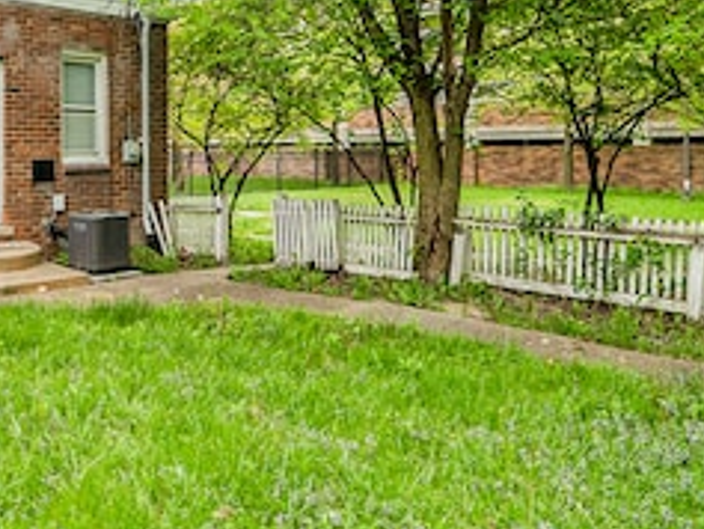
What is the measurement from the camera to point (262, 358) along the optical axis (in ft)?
19.6

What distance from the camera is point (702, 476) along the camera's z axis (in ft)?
14.0

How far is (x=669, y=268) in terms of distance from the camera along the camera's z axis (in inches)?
335

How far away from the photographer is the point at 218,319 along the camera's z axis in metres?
7.28

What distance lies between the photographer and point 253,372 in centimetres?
561

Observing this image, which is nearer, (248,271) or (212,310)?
(212,310)

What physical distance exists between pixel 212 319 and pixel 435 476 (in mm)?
3555

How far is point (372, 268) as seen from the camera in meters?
10.1

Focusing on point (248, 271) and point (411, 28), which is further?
point (248, 271)

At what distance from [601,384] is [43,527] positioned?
11.9 feet

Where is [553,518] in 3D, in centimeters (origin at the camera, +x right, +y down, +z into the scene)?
(70, 92, 373)

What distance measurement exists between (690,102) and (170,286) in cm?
583

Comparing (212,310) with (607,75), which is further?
(607,75)

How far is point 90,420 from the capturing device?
14.3 ft

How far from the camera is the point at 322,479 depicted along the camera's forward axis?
3.91 metres

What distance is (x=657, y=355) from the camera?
701 cm

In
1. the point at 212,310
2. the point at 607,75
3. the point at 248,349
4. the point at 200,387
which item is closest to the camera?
the point at 200,387

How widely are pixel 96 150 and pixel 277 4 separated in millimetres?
3266

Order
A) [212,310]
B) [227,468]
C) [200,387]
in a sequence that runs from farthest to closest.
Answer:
[212,310] → [200,387] → [227,468]

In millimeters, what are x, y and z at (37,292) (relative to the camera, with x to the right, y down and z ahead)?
(-3057, 299, 8284)

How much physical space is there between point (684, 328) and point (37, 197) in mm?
6501

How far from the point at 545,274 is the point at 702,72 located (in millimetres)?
2287

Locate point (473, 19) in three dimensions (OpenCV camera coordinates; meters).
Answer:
(1.10, -2.30, 8.35)
